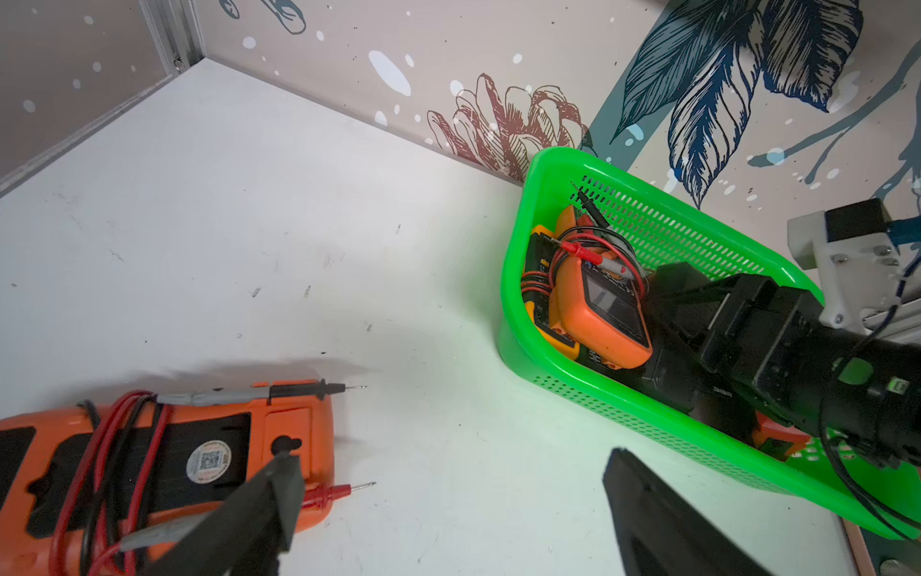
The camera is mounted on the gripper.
> how much further forward from the fingertips to the orange multimeter near (164, 464)
1) 5 cm
2) 3 cm
1
> What planar nudge makes the fingers point straight at the orange multimeter near (164, 464)?
1) 15 cm to the left / 7 cm down
2) 15 cm to the right / 7 cm up
3) 15 cm to the left / 7 cm up
4) 15 cm to the right / 7 cm down
1
